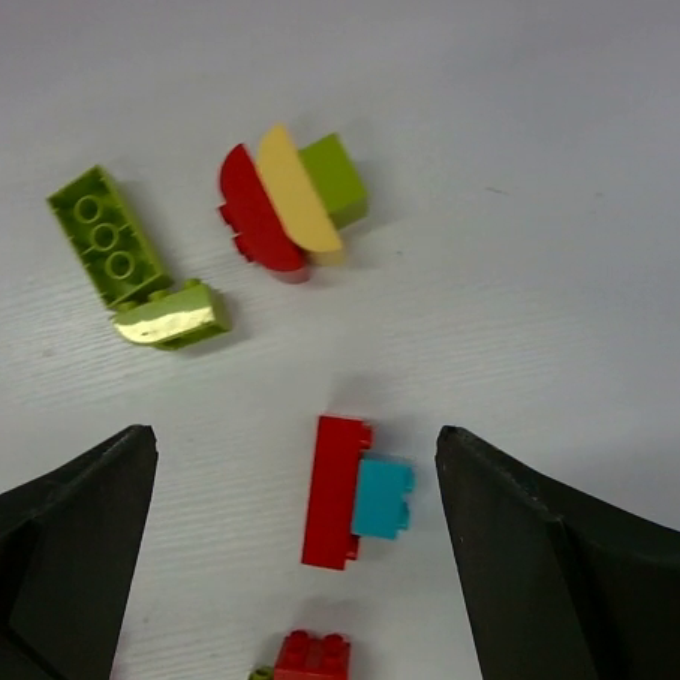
Query: Judging by the photo, is the green lego at pixel (189, 315) more to the left or more to the right than the lime-green lego at pixel (333, 172)?
Result: left
Query: From the camera's perspective, does the red lego at pixel (343, 441) sit right or left of the hand?
Result: right
Query: To get to the green lego at pixel (189, 315), what vertical direction in the photo does the lime-green lego at pixel (333, 172) need to move in?
Result: down
Query: Which way in the image, up or down, should the robot move the red lego at pixel (343, 441) to put it at the green lego at pixel (189, 315)?
Result: up
Query: moving the gripper 10 centimetres forward: do the fingertips end up past the red lego at pixel (343, 441)?
Result: yes
